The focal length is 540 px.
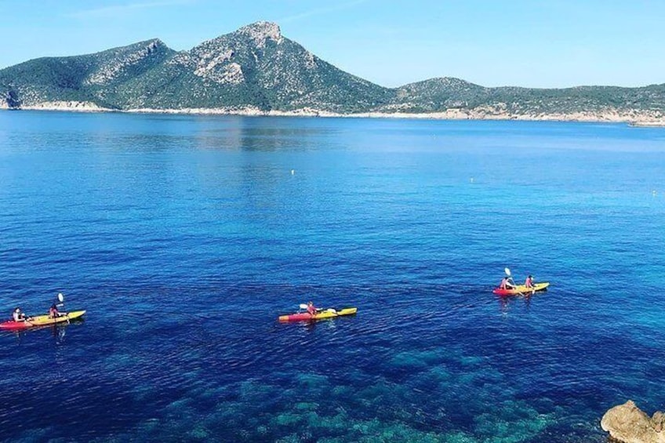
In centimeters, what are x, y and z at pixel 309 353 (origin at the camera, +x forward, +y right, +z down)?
(5659, -244, 1392)

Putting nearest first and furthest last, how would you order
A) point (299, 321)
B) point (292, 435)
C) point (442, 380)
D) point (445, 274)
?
1. point (292, 435)
2. point (442, 380)
3. point (299, 321)
4. point (445, 274)

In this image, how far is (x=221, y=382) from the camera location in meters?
49.6

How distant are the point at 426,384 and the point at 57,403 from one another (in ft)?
107

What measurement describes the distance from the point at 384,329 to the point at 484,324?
40.8 feet

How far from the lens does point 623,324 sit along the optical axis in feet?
211

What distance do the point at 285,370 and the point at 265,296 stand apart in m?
19.0

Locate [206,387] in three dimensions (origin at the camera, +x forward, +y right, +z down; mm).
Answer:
(48562, -11413, 15075)

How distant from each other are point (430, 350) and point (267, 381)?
1799 cm

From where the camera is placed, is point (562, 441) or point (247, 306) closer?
point (562, 441)

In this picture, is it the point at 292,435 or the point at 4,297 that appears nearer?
the point at 292,435

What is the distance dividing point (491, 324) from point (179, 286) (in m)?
40.7

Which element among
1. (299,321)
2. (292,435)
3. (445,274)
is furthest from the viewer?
(445,274)

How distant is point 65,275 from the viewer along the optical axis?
75.2 meters

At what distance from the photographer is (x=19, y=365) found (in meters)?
52.1

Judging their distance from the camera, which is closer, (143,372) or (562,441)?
(562,441)

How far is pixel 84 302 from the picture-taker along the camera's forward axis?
66500 mm

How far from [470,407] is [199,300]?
36570mm

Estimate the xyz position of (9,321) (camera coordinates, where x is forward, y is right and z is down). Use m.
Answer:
(59.25, -35.70, 11.11)

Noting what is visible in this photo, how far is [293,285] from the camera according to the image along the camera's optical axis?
7419cm

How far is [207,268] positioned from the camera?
7975 centimetres

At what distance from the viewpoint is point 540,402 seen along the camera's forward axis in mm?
47812

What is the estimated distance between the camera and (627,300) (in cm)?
7188
